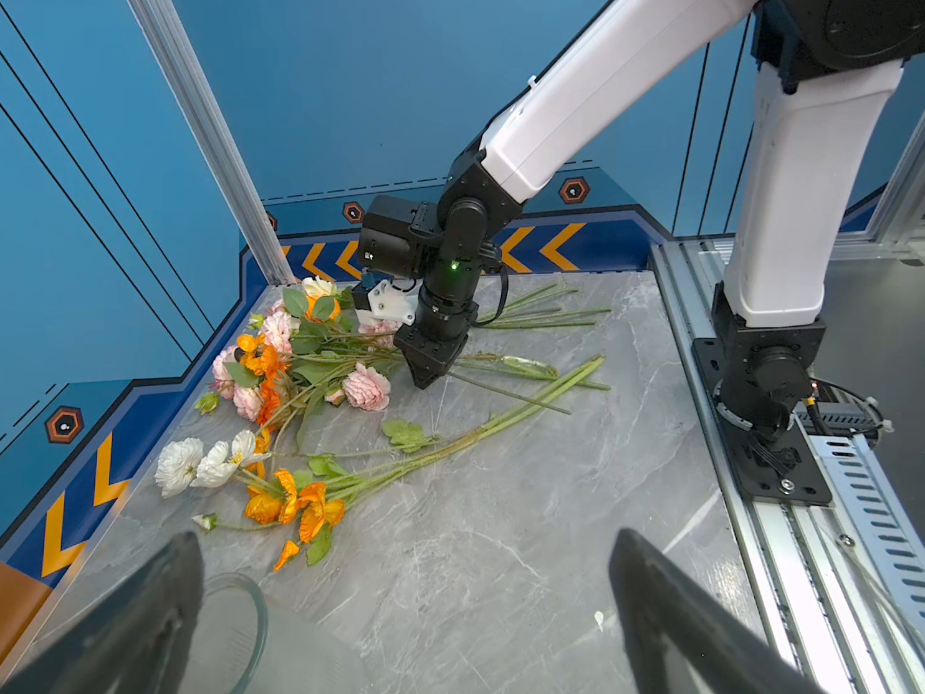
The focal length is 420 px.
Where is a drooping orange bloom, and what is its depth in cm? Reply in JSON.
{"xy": [325, 510], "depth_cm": 44.2}
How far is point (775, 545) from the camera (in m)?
0.38
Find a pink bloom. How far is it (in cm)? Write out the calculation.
Position in the image: (366, 386)
Endpoints: (348, 375), (387, 404)
Size in pixels = sqrt((387 - 348)^2 + (404 - 375)^2) = 49 px
True size: about 6.4 cm
Depth = focal length * true size / size in pixels = 420 * 6.4 / 49 = 54.9 cm
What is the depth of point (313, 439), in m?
0.57
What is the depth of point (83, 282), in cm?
56.2
